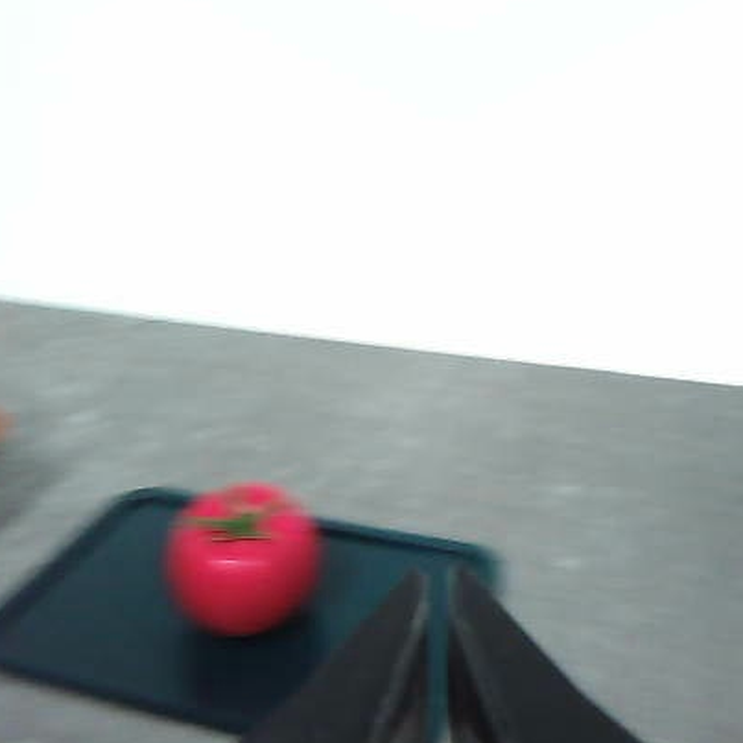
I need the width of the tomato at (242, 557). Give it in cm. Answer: Roughly 8.3 cm
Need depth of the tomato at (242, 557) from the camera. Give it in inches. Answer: Roughly 16.8 in
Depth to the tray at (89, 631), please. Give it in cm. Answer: Roughly 46.1 cm
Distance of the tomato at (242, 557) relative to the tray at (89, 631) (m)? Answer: Roughly 0.108 m
